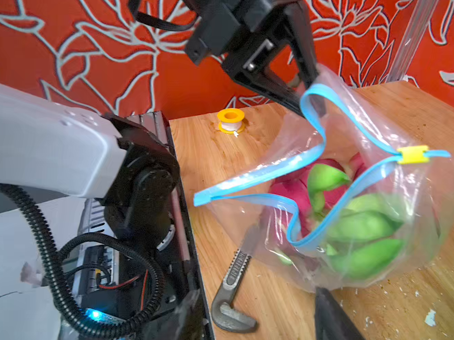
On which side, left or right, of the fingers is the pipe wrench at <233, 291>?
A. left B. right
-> A.
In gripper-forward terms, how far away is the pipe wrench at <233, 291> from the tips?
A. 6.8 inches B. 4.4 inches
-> B.
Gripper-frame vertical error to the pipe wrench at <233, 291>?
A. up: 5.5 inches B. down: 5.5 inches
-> B.
